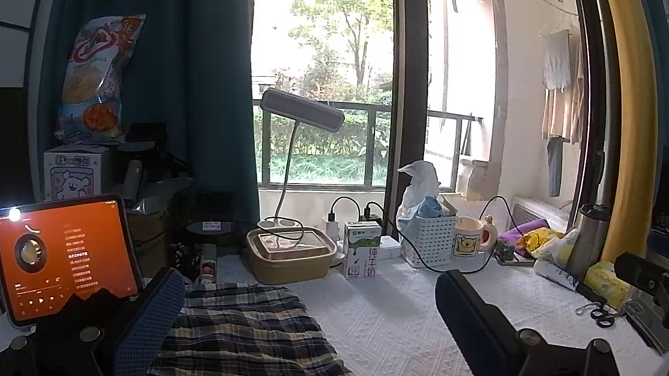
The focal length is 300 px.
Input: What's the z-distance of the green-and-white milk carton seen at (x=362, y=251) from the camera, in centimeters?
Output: About 54 cm.
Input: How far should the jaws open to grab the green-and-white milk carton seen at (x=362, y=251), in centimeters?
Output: About 6 cm.
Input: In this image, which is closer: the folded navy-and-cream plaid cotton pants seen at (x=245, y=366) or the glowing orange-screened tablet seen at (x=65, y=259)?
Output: The folded navy-and-cream plaid cotton pants.
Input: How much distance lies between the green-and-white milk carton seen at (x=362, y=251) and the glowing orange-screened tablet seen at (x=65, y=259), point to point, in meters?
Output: About 0.51 m.
